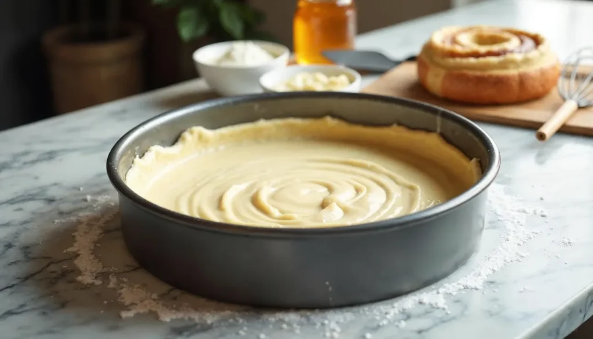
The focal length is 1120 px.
Q1. Do you know how wide the terracotta pot is?
A1. 142 millimetres

Q2. Which one is farther, camera-wise: the round metal cake pan or the baked round pastry?
A2. The baked round pastry

Q3. From the image, estimate how long the white ceramic bowl at x=296, y=69 really is.
A3. 94 millimetres

Q4. What size is the round metal cake pan along its longest edge?
A4. 242 millimetres

Q5. Which of the white ceramic bowl at x=296, y=69 and the terracotta pot is at the greater distance from the camera?
A5. The terracotta pot

Q6. Range to the black silicone spatula?
A6. 1144 millimetres

Q7. How much does the baked round pastry measure along its longest side?
A7. 129 millimetres

